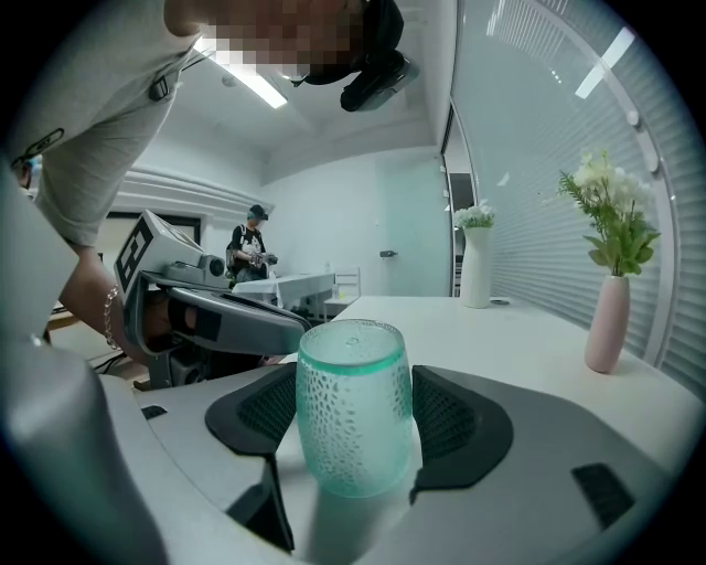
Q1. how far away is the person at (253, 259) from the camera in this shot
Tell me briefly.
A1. 1.7 meters from the camera.

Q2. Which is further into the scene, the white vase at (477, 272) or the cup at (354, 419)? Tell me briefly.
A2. I'd go with the white vase.

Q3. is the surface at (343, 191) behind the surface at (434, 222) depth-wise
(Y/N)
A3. Y

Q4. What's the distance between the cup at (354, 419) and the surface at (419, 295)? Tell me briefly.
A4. Estimated: 2.2 meters.

